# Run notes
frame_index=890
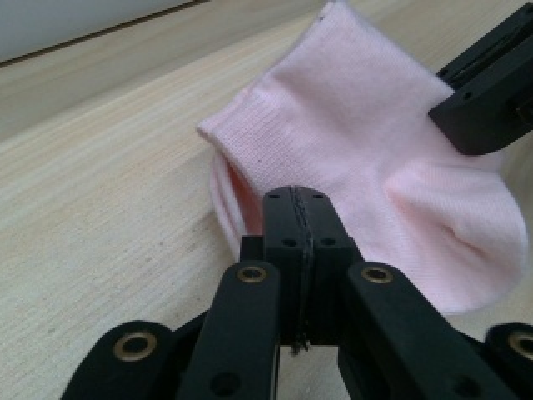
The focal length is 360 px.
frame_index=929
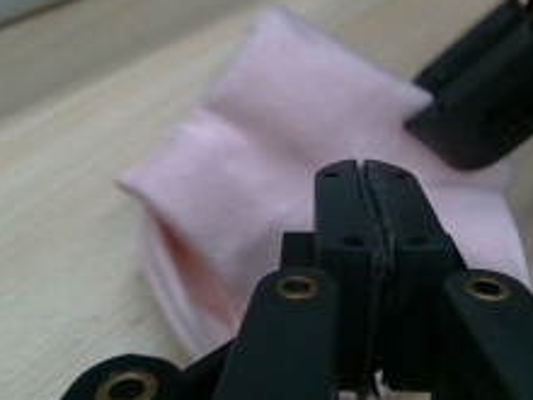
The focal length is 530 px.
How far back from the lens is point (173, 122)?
17.6 cm.
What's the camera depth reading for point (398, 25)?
21.7 cm.
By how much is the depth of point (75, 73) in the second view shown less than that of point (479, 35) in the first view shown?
4.4 cm.
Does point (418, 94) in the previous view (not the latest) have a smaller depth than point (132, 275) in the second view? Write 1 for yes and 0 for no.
1
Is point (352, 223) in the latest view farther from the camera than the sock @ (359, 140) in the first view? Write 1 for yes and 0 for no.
0
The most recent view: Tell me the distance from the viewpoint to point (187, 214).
11.2 cm.
